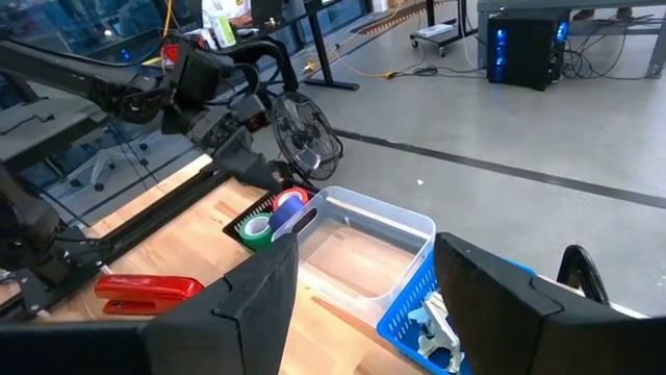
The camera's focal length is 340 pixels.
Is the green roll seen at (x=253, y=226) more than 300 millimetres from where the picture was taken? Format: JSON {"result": true}
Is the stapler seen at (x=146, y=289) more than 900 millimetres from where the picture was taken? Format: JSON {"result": false}
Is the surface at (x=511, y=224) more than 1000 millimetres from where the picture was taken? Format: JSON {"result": true}
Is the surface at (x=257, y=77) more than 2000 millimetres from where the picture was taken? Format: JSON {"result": true}
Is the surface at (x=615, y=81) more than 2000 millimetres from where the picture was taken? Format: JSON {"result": true}
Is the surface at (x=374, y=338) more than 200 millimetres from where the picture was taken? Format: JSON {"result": true}
